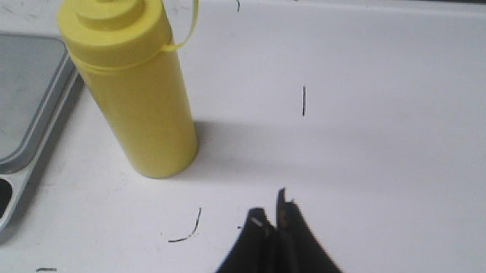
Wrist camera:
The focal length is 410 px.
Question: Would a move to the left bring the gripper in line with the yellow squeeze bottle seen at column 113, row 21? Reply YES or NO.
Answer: YES

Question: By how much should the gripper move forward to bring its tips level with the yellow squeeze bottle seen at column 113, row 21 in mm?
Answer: 137

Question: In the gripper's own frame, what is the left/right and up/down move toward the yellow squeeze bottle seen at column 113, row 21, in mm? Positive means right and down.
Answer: [-89, -43]

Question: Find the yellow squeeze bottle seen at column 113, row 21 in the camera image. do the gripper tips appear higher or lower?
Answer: lower

